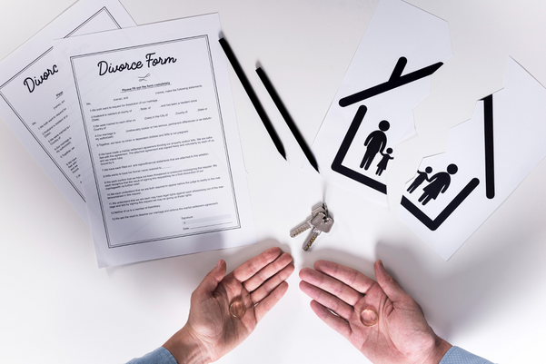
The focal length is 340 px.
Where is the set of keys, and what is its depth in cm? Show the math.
Pixel: (314, 225)
Opposite edges: (302, 246), (327, 212)
Size in pixels = √((327 - 302)² + (246 - 212)²) = 42 px
True size ≈ 5.4 cm
Distance from the camera = focal length · true size / size in pixels = 340 · 5.4 / 42 = 43.7 cm
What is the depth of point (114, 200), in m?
0.45
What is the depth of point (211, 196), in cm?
44.0
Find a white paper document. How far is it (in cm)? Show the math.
Pixel: (158, 140)
Opposite edges: (134, 27), (178, 254)
Size in pixels = √((178 - 134)² + (254 - 27)²) = 231 px
True size ≈ 29.6 cm
Distance from the camera = focal length · true size / size in pixels = 340 · 29.6 / 231 = 43.6 cm
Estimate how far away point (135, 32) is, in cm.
41.9
